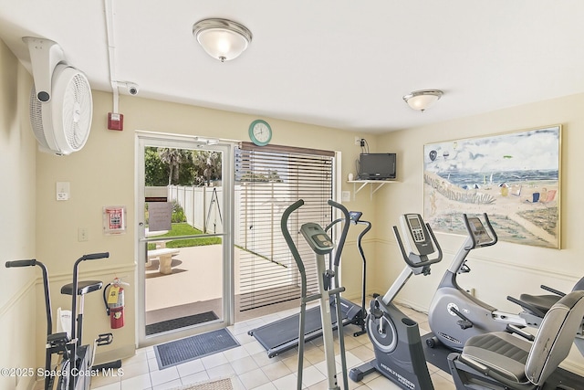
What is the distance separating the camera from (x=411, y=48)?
1.76 m

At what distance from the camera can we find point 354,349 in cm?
289

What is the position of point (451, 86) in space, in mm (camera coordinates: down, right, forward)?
(-885, 1298, 2371)

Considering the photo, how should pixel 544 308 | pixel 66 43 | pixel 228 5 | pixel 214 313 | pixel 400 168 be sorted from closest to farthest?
pixel 228 5 → pixel 66 43 → pixel 544 308 → pixel 214 313 → pixel 400 168

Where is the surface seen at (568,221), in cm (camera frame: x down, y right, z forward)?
(23, 244, 257)

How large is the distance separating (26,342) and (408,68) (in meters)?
3.30

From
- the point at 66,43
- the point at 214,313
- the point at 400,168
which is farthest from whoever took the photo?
the point at 400,168

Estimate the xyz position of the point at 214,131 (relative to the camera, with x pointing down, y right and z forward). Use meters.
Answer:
(-0.67, -0.82, 3.10)

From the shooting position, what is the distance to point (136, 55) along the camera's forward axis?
1.88m

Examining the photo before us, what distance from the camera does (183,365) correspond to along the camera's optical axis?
255 cm

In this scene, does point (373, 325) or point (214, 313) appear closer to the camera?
point (373, 325)

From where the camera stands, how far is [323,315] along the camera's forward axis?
6.46 feet

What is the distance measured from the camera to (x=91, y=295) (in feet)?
8.28

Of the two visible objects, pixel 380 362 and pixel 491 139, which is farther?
pixel 491 139

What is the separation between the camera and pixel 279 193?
3.68m

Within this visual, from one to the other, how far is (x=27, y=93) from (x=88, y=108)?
1.52ft

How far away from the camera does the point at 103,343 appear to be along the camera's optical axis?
2.52 meters

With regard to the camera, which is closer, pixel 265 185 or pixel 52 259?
pixel 52 259

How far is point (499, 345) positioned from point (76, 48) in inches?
134

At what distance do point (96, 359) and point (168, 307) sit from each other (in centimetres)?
75

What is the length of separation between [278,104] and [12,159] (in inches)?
81.3

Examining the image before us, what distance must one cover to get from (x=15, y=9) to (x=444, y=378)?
3694mm

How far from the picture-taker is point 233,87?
2.43 metres
